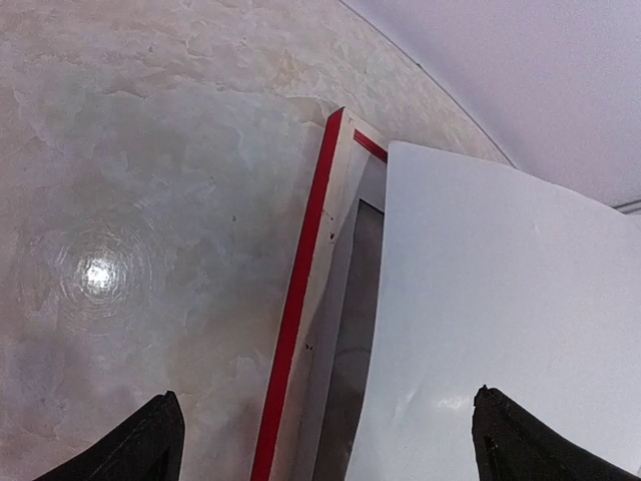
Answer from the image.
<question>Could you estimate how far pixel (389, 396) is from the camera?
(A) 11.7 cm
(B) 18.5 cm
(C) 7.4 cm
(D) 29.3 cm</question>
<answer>B</answer>
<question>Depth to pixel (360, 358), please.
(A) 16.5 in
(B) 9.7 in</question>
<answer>B</answer>
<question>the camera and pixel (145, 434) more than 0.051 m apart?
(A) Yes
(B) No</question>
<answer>A</answer>
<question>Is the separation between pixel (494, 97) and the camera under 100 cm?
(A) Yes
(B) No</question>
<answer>A</answer>
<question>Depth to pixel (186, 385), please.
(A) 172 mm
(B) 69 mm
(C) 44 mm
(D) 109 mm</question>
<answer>A</answer>
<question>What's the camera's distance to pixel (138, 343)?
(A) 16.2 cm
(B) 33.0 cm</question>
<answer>A</answer>
